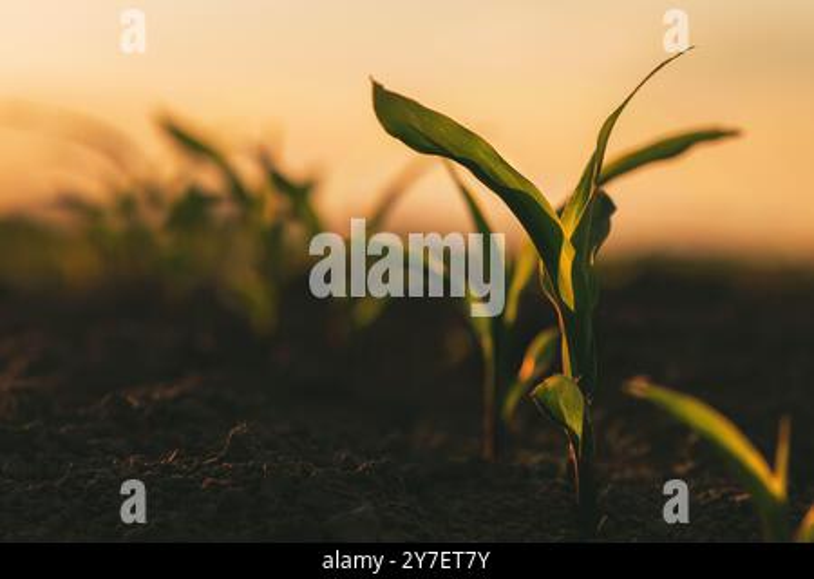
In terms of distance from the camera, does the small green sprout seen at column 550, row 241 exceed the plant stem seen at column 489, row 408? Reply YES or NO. NO
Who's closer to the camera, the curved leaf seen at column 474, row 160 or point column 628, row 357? The curved leaf seen at column 474, row 160
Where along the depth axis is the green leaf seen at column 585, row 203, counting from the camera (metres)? Approx. 0.566 metres
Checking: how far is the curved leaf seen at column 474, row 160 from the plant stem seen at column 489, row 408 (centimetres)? Approx. 16.1 centimetres
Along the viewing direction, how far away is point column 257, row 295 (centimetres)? Approx. 85.8 centimetres
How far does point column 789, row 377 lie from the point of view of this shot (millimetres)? Approx. 826 millimetres
